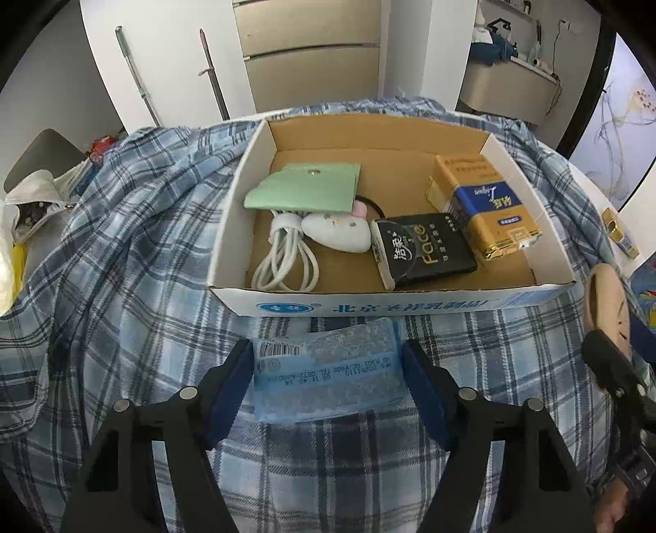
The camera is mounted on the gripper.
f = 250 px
Does the blue plaid cloth at (135, 254) lie beyond 80 millimeters of the camera?
A: No
B: Yes
B
For this image, determine the depth of the shallow cardboard box at (394, 306).
A: 131 millimeters
B: 62 millimeters
A
What depth would a depth sensor at the camera report for the spot at pixel (321, 342)?
A: 59 millimeters
B: 117 millimeters
B
